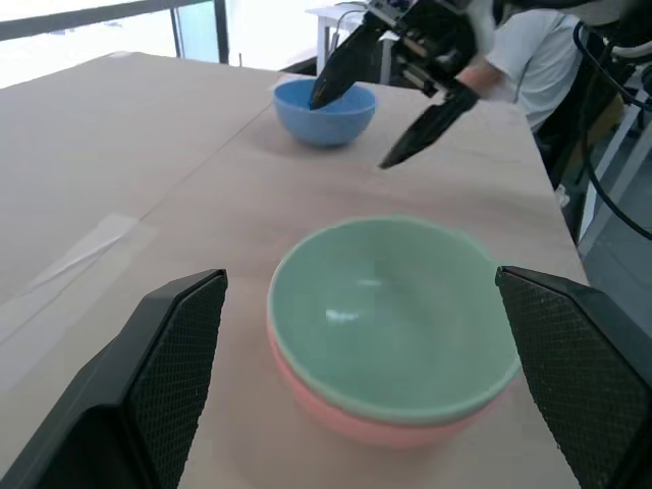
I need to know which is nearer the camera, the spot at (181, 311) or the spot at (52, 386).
spot at (181, 311)
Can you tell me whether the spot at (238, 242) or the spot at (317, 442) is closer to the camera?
spot at (317, 442)
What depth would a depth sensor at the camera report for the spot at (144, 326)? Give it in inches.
2.7
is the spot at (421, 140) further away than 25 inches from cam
no
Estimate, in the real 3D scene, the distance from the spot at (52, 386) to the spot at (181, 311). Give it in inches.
8.3
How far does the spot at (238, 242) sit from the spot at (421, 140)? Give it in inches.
6.5
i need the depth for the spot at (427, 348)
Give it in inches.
9.4
